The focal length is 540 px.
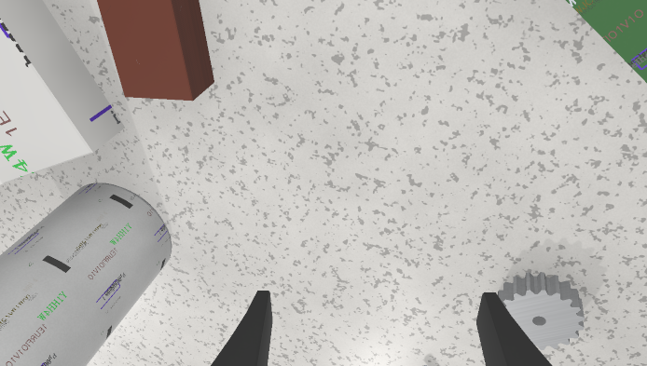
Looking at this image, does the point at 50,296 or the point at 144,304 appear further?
the point at 144,304

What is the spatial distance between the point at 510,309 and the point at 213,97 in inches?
6.96

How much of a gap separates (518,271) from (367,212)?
8.0cm

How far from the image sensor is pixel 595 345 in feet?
0.908

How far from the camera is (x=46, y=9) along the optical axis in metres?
0.258

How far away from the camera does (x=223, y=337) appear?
1.180ft

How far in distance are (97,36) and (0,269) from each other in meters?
0.116

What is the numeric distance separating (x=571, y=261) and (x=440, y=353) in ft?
0.320

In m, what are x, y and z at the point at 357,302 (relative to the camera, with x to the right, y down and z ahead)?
(0.019, 0.068, 0.308)

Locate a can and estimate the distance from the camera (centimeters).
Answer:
[49,303], 24.2 centimeters

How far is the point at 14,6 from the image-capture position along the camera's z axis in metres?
0.244

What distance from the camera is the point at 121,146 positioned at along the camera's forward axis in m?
0.294

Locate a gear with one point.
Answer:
(544, 308)

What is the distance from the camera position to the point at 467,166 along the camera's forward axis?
0.796ft

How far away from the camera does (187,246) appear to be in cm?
32.2

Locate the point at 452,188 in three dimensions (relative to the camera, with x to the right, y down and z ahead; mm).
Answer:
(60, 3, 251)

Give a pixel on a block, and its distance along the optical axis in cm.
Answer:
(154, 29), 22.5 cm

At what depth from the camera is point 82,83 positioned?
26.7cm
